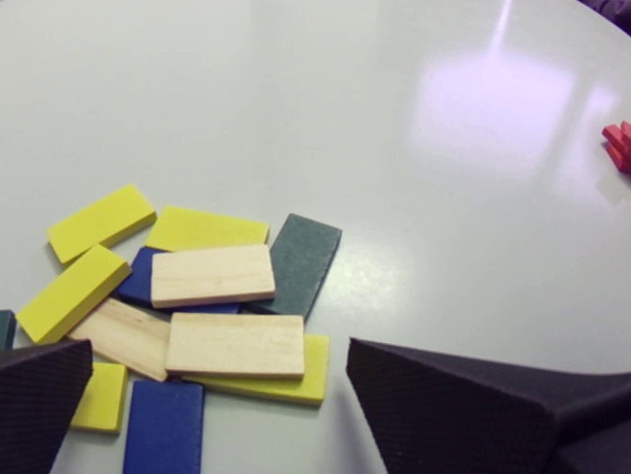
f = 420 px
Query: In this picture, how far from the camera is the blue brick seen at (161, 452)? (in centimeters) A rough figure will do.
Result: 10 cm
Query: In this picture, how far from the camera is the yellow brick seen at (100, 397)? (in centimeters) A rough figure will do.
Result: 10 cm
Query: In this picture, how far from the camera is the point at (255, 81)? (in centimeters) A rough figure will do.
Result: 23 cm
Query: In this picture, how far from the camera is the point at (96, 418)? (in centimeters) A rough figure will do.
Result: 10 cm
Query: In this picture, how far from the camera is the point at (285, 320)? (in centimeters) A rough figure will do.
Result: 13 cm
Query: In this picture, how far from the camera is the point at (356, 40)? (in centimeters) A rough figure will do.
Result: 28 cm
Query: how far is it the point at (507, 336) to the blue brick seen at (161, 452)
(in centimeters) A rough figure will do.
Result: 12 cm
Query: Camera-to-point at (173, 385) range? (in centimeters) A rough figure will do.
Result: 11 cm
